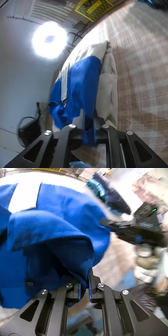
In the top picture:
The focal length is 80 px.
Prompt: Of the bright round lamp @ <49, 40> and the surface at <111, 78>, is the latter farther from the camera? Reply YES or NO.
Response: NO

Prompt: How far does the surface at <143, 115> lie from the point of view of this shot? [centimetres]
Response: Roughly 9.8 centimetres from the viewpoint.

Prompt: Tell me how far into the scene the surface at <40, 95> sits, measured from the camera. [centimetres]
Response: Estimated at 225.0 centimetres.

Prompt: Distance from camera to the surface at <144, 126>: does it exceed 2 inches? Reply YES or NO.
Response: YES

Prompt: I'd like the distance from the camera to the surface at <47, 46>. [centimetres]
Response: Roughly 63.0 centimetres from the viewpoint.

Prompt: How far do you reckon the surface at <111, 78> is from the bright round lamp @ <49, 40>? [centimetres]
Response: That's roughly 71.1 centimetres.

